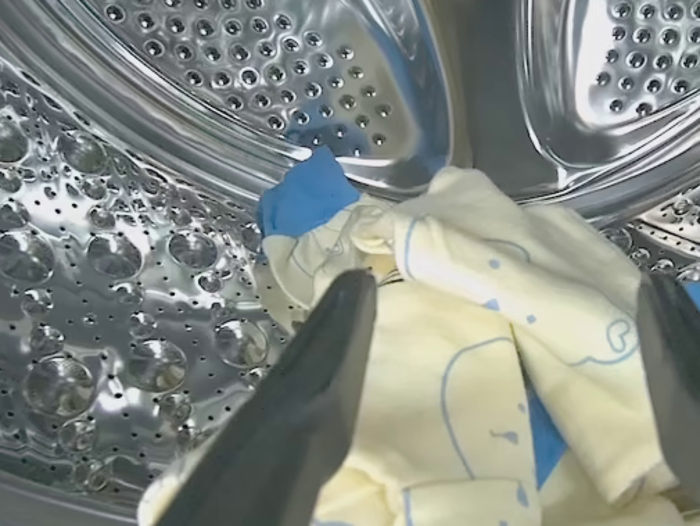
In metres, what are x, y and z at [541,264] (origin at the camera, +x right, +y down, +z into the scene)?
(0.055, 0.001, 0.191)

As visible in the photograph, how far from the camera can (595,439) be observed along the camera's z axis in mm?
170

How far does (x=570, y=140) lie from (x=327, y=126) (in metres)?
0.143

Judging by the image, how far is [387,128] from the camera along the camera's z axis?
40.2 cm

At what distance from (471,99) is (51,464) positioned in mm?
245

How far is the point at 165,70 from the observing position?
1.265 ft

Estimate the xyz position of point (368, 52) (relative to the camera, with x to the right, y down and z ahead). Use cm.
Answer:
(0.9, -11.4, 36.5)

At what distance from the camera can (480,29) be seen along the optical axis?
0.331 metres

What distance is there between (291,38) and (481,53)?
0.102 meters

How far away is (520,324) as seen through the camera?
17.8 cm

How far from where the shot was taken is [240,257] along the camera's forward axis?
0.382 m

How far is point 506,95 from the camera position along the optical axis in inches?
13.95

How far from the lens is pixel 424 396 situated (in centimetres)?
16.8

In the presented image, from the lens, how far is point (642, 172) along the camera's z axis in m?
0.358

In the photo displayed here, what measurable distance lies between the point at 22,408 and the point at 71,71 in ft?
0.574

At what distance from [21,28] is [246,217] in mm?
141

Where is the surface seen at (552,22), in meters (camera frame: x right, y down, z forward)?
(0.101, -0.122, 0.326)

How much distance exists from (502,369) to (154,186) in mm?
262
